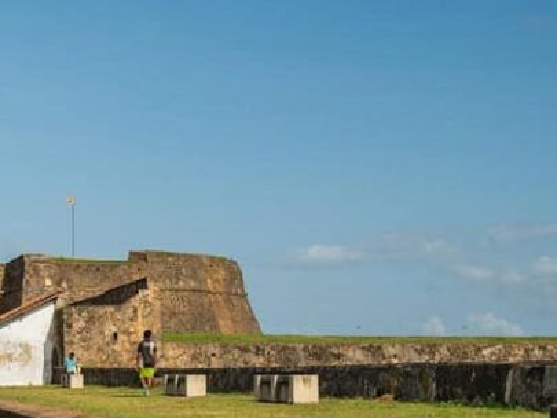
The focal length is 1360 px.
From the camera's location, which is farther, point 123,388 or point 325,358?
point 325,358

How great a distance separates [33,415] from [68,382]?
66.6ft

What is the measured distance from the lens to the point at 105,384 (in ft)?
118

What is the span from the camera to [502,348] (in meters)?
50.0

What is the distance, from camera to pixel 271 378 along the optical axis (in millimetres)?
19567

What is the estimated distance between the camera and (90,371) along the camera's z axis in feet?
125

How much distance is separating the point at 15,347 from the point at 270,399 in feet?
111

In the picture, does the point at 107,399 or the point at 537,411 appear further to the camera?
the point at 107,399

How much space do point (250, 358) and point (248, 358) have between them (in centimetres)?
10

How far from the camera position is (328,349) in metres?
46.2

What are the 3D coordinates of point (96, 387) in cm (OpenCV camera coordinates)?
(-476, 468, 3541)

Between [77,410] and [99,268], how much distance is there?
53818 mm

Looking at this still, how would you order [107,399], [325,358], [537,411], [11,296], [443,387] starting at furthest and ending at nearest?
[11,296], [325,358], [107,399], [443,387], [537,411]

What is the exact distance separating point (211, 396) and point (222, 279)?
155 ft

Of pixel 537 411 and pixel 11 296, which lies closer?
pixel 537 411

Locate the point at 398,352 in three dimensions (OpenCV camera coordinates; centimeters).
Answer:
(419, 506, 4830)

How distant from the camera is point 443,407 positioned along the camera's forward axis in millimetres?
16109

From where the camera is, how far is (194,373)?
87.7ft

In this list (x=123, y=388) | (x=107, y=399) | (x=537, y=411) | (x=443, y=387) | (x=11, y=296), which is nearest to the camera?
(x=537, y=411)

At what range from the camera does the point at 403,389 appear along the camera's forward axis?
18321mm

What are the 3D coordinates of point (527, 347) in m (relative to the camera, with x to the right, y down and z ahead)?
(9.32, 5.20, 51.95)

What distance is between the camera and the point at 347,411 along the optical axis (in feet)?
51.8

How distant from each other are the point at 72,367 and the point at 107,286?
31451 mm
